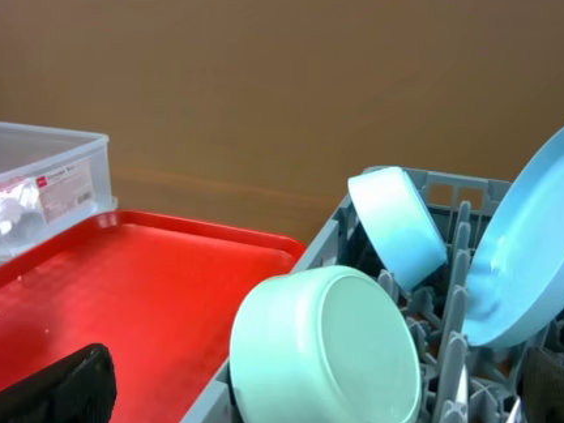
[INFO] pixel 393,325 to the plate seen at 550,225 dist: 180 mm
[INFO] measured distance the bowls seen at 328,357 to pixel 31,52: 807 mm
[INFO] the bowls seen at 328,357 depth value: 198 mm
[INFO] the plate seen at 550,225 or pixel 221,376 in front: pixel 221,376
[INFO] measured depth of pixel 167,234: 548 mm
